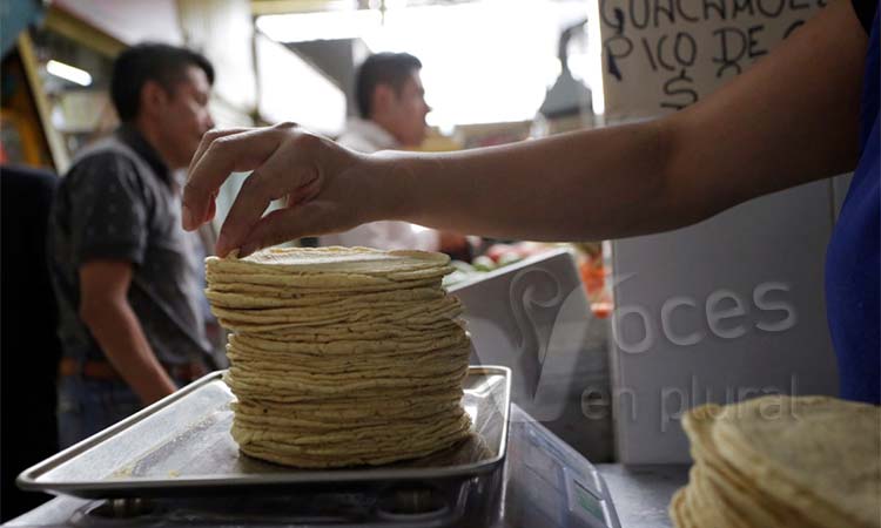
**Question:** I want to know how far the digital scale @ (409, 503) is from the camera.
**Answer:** Around 68.6 cm

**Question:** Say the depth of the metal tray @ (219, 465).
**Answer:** Around 74.9 cm

